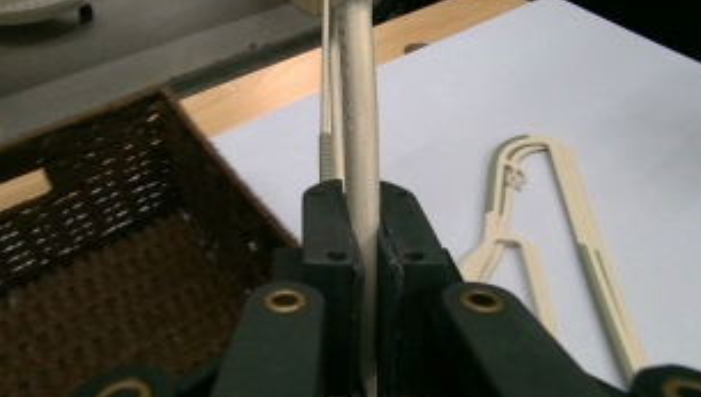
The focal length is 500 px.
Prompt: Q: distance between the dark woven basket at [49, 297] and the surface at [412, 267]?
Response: about 0.35 m

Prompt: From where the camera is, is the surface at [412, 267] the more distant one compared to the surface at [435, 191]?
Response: nope

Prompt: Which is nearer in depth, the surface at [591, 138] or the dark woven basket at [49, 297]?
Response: the dark woven basket at [49, 297]

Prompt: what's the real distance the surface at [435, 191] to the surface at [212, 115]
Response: about 0.25 m

